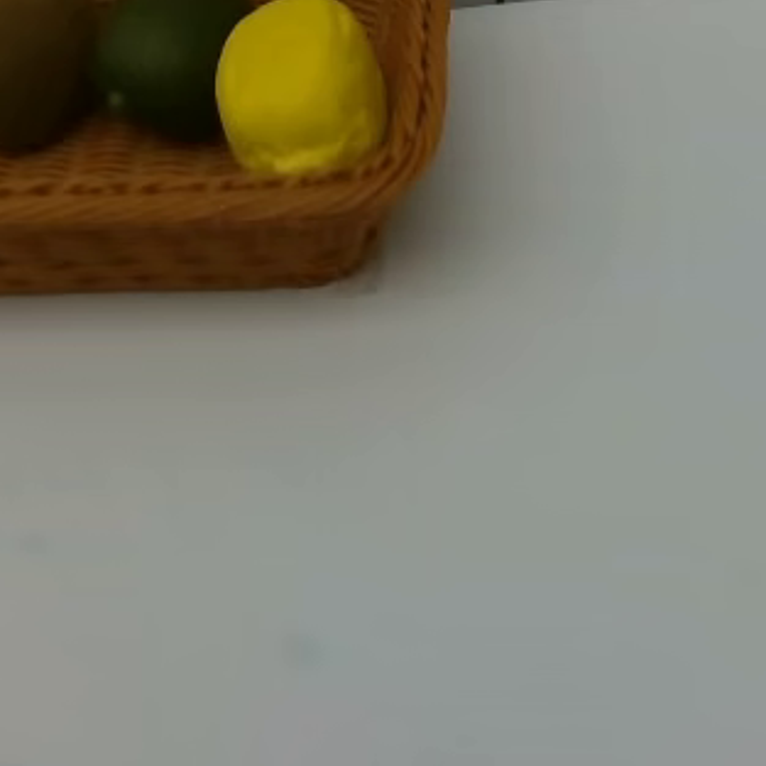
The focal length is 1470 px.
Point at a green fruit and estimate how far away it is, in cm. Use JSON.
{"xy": [165, 35], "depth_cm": 54.3}
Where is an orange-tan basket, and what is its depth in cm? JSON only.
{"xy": [116, 209], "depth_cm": 47.3}
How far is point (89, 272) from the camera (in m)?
0.527
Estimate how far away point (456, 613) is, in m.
0.439
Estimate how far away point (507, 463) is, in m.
0.477
